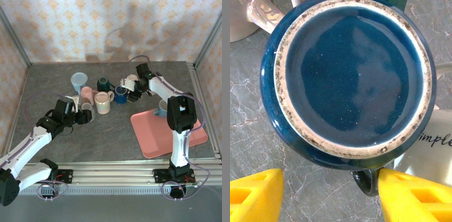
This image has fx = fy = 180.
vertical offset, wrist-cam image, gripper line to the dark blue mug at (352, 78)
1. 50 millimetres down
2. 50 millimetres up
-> 2. 50 millimetres up
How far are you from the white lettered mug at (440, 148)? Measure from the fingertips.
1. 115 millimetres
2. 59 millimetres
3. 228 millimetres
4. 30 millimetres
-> 2. 59 millimetres
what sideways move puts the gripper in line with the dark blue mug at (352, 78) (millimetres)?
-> 9 millimetres to the right
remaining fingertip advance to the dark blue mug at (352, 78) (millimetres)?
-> 7 millimetres
